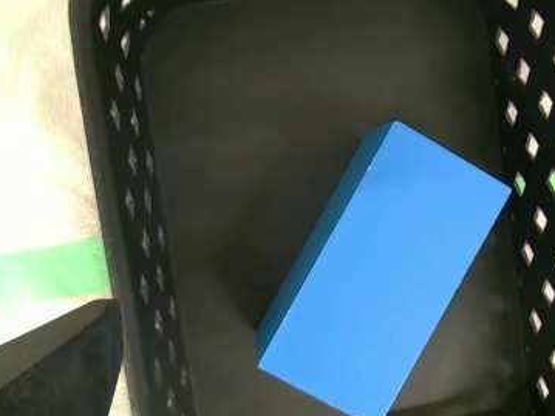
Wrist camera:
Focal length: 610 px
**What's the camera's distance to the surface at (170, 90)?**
about 20.8 cm

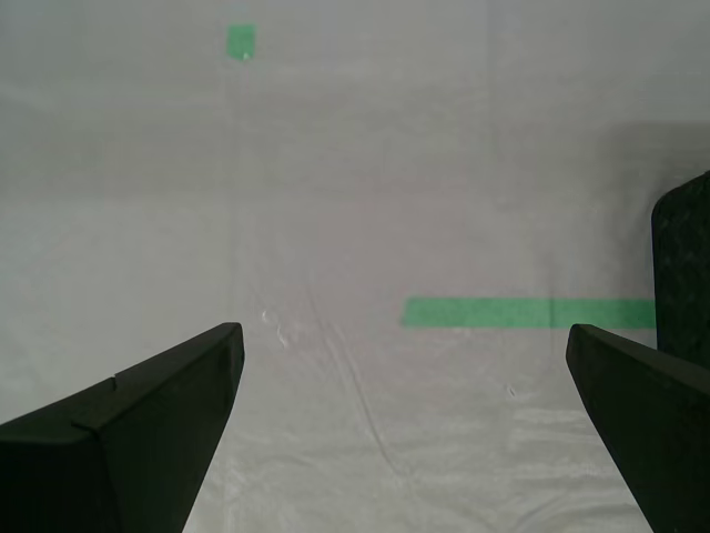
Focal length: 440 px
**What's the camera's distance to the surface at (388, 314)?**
about 27.8 cm

